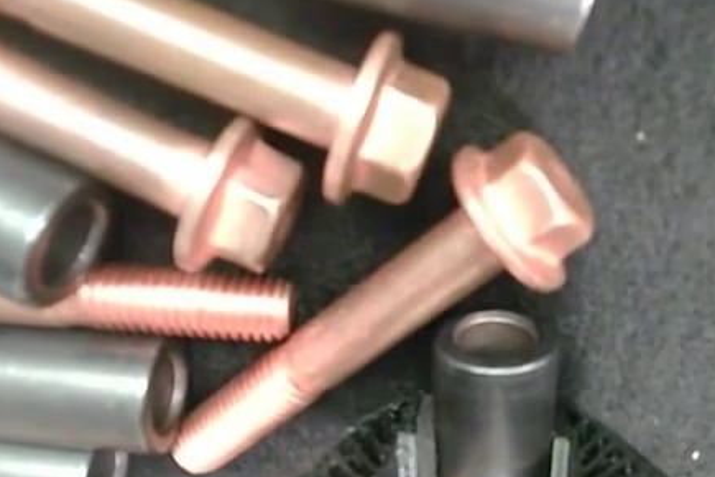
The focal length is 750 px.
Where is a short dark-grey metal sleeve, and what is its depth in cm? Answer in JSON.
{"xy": [493, 359], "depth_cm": 10.6}
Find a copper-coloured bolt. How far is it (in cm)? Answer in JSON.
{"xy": [526, 216], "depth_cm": 9.6}
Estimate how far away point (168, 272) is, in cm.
11.1
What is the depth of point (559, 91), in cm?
10.2
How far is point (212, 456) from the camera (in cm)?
12.7
